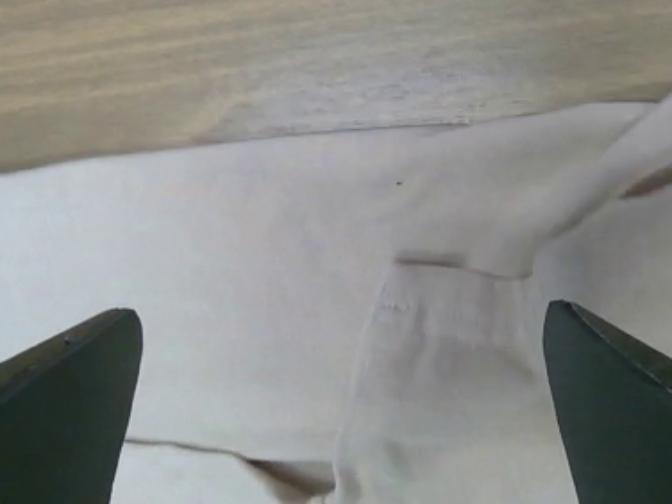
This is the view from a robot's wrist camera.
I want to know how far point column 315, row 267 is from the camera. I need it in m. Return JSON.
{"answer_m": 0.256}
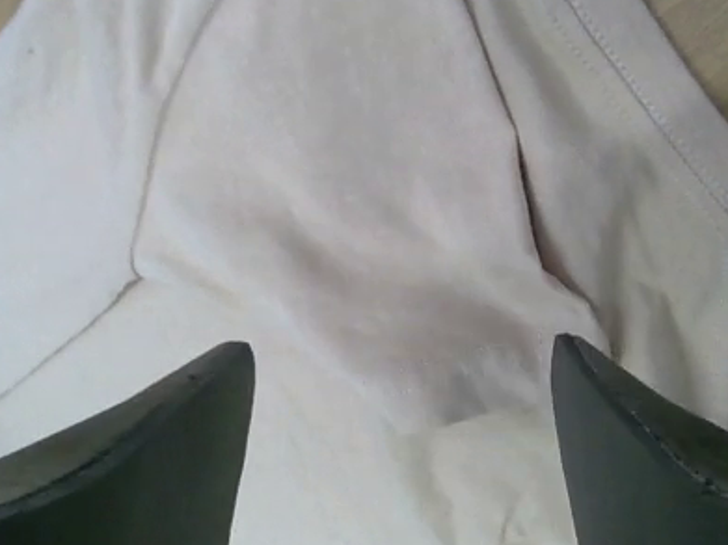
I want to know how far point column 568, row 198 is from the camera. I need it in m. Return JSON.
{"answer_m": 0.226}
